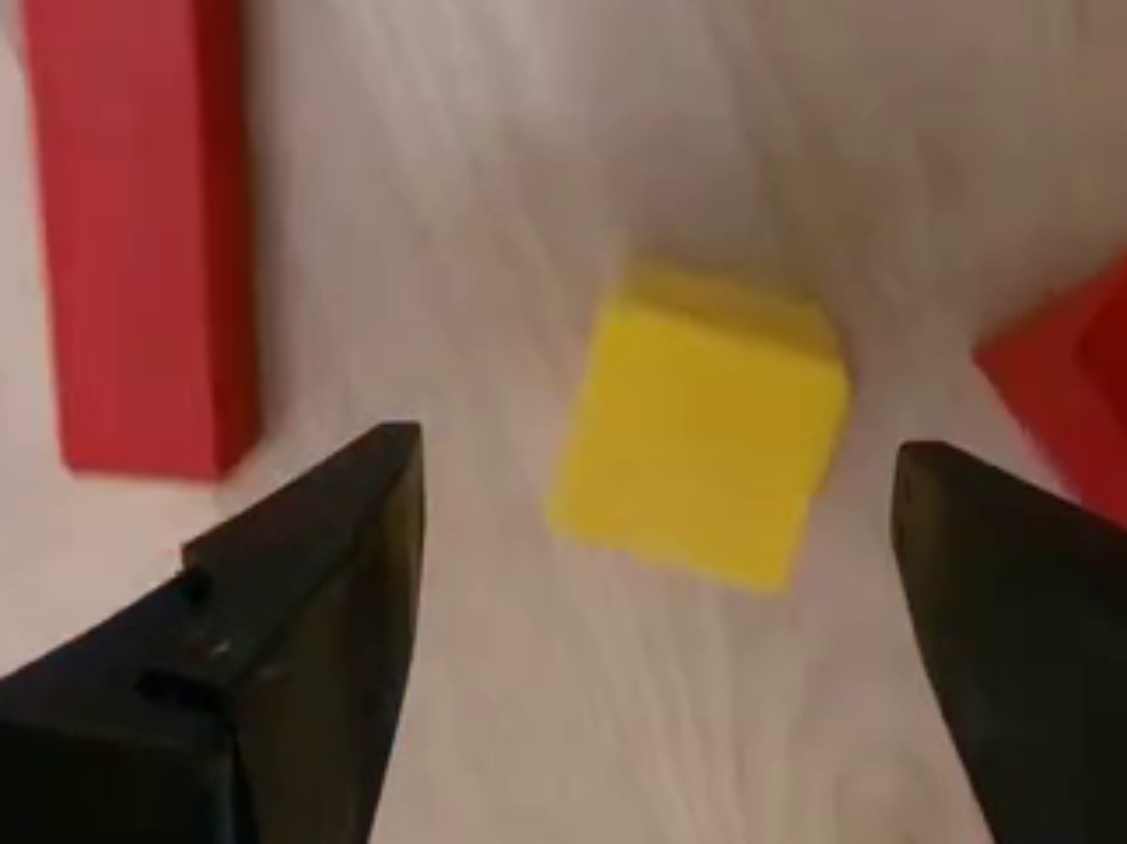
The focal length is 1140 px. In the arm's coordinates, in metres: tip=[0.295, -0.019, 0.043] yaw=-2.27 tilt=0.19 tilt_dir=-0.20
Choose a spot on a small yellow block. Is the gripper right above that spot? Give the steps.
Small yellow block: pixel (701, 425)
Where the gripper would land: (692, 427)
Offset right in the picture ≈ 0.001 m
Offset up in the picture ≈ 0.000 m
Picture right, in the arm's axes = (cos(yaw), sin(yaw)) = (cos(-2.27), sin(-2.27)) = (-0.644, -0.765)
Picture up, in the arm's axes = (-sin(yaw), cos(yaw)) = (0.765, -0.644)
Move = offset right × picture right + offset up × picture up = 0.001 × (-0.644, -0.765) + 0.000 × (0.765, -0.644) = (-0.001, -0.001) m
New position = tip + move = (0.295, -0.019) + (-0.001, -0.001) = (0.294, -0.020) m
Distance to move = √((-0.001)² + (-0.001)²) = 0.001 m
Lined up (within 0.02 m)? 0.001 < 0.02, so yes
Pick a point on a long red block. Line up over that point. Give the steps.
Long red block: pixel (138, 197)
Where the gripper would land: (692, 427)
Offset right in the picture ≈ -0.072 m
Offset up in the picture ≈ 0.025 m
Picture right, in the arm's axes = (cos(yaw), sin(yaw)) = (cos(-2.27), sin(-2.27)) = (-0.644, -0.765)
Picture up, in the arm's axes = (-sin(yaw), cos(yaw)) = (0.765, -0.644)
Move = offset right × picture right + offset up × picture up = -0.072 × (-0.644, -0.765) + 0.025 × (0.765, -0.644) = (0.065, 0.039) m
New position = tip + move = (0.295, -0.019) + (0.065, 0.039) = (0.360, 0.020) m
Distance to move = √(0.065² + 0.039²) = 0.076 m
Lined up to begin with (within 0.02 m)? 0.076 ≥ 0.02, so no
